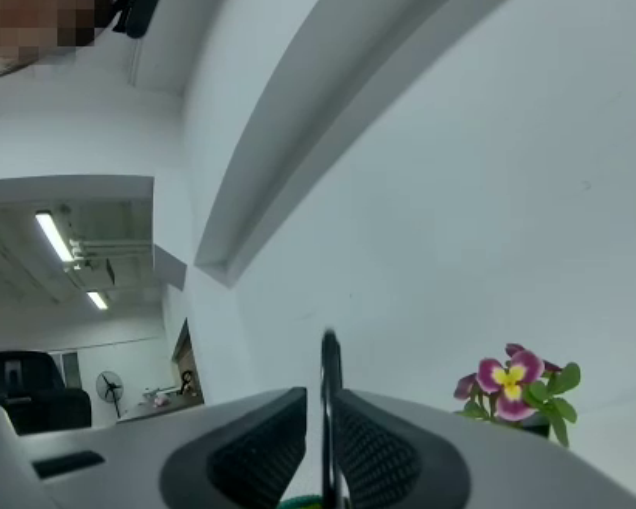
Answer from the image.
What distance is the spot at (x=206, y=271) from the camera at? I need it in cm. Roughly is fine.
~110 centimeters
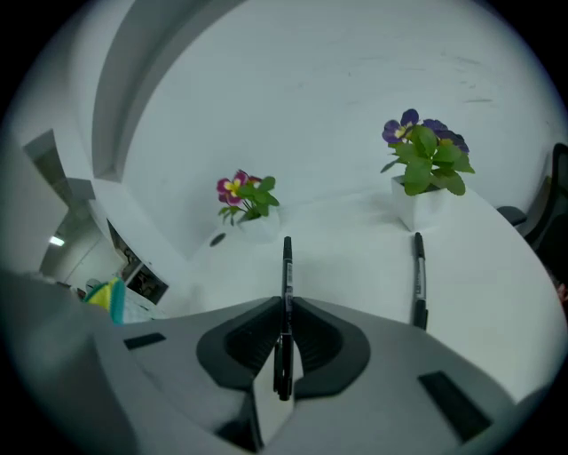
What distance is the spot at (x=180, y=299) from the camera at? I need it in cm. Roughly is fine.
~28 centimeters
